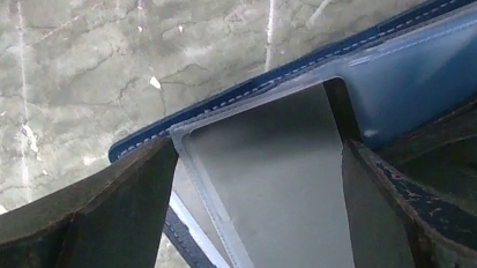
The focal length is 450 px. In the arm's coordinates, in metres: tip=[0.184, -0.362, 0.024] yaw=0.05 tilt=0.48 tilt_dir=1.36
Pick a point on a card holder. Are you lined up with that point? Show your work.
Card holder: pixel (256, 222)
Spot straight below the gripper: (276, 143)
Gap right in the picture ≈ -0.008 m
Gap up in the picture ≈ -0.034 m
Picture right, in the arm's axes = (cos(yaw), sin(yaw)) = (cos(0.05), sin(0.05)) = (0.999, 0.050)
Picture up, in the arm's axes = (-sin(yaw), cos(yaw)) = (-0.050, 0.999)
Move = gap right × picture right + gap up × picture up = -0.008 × (0.999, 0.050) + (-0.034) × (-0.050, 0.999) = (-0.006, -0.034) m
Target = tip + move = (0.184, -0.362) + (-0.006, -0.034) = (0.178, -0.396) m
Length of the move = √((-0.006)² + (-0.034)²) = 0.035 m
Lined up (within 0.02 m)? 0.035 ≥ 0.02, so no
